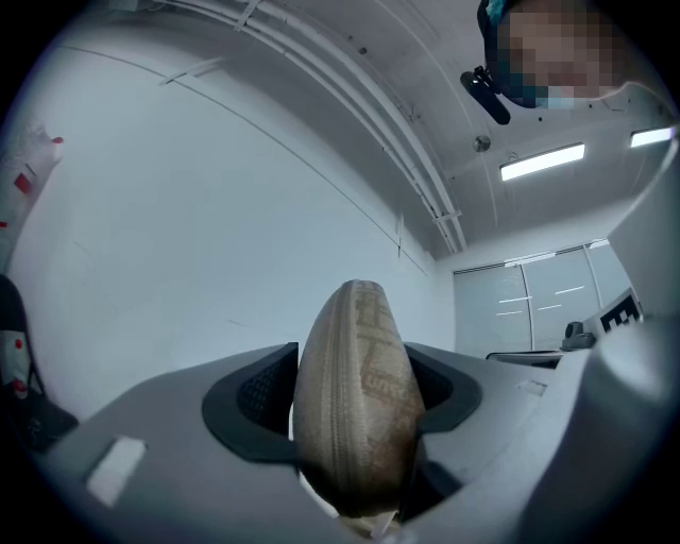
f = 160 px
What distance is the spot at 397,253 from the camera at?
Options: 0.2m | 0.4m | 0.8m | 1.6m
1.6m
What distance is the spot at 463,240 from the camera at?
Options: 0.5m | 2.1m | 1.2m | 0.8m
2.1m
What distance is the spot at 360,186 from the camera at?
Options: 1.4m | 0.7m
1.4m
What distance is the spot at 342,134 from the camera at?
Options: 1.4m | 0.6m
1.4m
What distance is the spot at 488,267 from the camera at?
Options: 4.9m | 3.0m | 1.9m
1.9m
What distance is the spot at 464,275 from the camera at?
Options: 2.1m | 1.2m | 3.7m | 0.7m
2.1m
The spot at 471,324 is how far from the camera?
Options: 1.8m | 6.9m | 13.4m | 3.5m
1.8m
